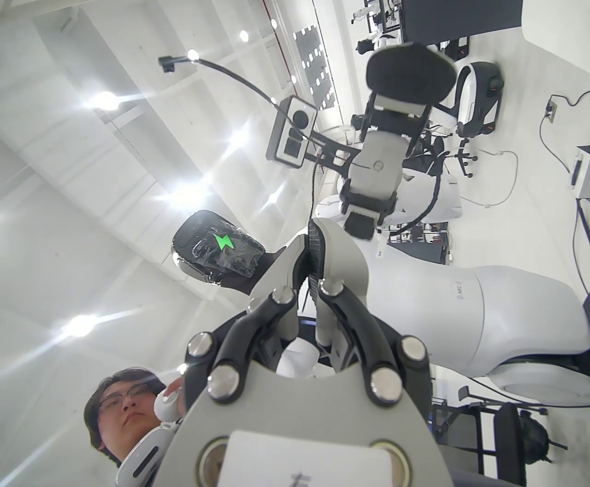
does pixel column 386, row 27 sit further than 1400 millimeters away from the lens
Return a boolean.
true
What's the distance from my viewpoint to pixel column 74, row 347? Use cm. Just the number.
265.7
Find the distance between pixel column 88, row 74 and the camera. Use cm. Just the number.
273.6
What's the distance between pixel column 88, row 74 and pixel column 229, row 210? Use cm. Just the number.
280.8
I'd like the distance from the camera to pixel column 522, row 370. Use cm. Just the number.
36.1
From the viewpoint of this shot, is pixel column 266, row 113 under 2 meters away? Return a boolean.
false
